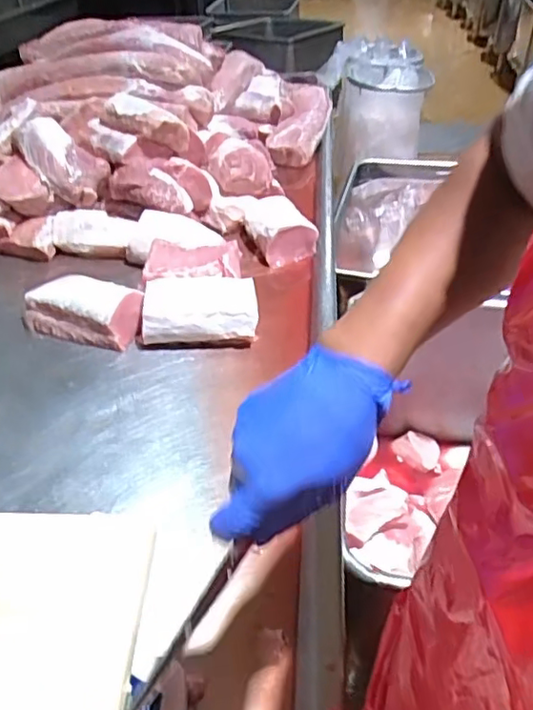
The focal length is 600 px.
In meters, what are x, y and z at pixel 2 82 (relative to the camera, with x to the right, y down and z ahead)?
(-0.650, -0.671, 1.443)

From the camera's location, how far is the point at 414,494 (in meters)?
1.36

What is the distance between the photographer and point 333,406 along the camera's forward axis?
0.36m

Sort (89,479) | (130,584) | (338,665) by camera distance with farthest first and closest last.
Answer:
(89,479) → (338,665) → (130,584)

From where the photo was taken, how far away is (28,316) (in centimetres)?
97.3

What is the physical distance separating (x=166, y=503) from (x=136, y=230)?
0.61 metres

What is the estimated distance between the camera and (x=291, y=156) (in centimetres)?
148.3

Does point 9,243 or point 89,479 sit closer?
point 89,479

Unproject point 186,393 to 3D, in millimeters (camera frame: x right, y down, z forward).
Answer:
(-114, 54, 851)

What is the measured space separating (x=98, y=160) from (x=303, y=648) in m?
0.98

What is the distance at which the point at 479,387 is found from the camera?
145.6cm

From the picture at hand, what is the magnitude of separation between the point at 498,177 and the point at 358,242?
1.19 m

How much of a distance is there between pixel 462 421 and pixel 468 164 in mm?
1142

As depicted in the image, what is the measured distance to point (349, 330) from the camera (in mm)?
379

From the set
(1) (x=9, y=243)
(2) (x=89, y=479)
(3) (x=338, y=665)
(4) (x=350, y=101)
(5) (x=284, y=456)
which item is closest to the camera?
(5) (x=284, y=456)

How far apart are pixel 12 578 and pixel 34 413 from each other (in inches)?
16.55

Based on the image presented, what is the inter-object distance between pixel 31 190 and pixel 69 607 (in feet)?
3.09

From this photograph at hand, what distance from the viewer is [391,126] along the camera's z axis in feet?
8.12

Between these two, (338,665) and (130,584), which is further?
(338,665)

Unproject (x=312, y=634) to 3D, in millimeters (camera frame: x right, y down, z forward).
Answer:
(42, 259, 565)

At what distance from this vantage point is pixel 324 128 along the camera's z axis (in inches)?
61.76

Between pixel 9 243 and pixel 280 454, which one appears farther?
pixel 9 243

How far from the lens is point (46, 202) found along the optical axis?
117.9 cm
